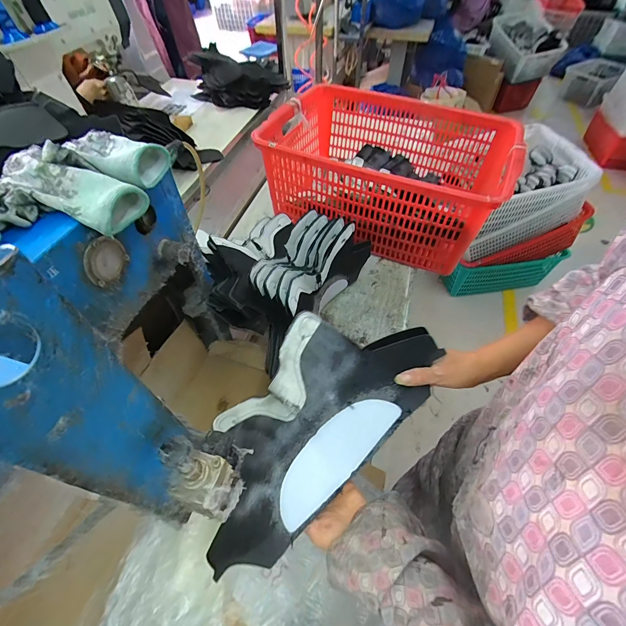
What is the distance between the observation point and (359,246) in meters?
0.74

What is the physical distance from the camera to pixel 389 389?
432 mm

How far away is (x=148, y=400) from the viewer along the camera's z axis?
210 millimetres

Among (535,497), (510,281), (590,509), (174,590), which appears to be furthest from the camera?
(510,281)

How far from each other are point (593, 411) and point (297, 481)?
1.056 ft

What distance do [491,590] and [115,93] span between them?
4.845 feet

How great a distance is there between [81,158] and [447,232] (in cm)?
64.4

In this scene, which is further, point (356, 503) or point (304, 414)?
point (304, 414)

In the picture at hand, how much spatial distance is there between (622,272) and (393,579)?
1.138 feet

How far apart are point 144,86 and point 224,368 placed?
1.08 meters

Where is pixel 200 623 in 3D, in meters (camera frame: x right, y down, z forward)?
(-0.163, 0.450, 0.480)

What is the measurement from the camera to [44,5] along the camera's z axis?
798 mm

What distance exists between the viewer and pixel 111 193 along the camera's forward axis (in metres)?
0.35

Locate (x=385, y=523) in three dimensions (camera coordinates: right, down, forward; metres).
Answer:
(0.081, 0.235, 0.370)

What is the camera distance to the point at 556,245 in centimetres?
150.1

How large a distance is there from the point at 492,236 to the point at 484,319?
56.4 cm

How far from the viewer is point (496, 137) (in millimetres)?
853

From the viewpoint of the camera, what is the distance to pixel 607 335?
0.22 m

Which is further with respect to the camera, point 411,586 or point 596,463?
point 411,586

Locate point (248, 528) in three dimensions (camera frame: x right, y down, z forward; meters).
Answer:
(-0.078, 0.260, 0.400)

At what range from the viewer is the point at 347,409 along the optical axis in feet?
1.43

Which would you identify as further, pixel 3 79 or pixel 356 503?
pixel 3 79

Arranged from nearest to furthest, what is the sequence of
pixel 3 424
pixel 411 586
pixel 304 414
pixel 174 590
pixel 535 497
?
pixel 3 424, pixel 535 497, pixel 411 586, pixel 304 414, pixel 174 590
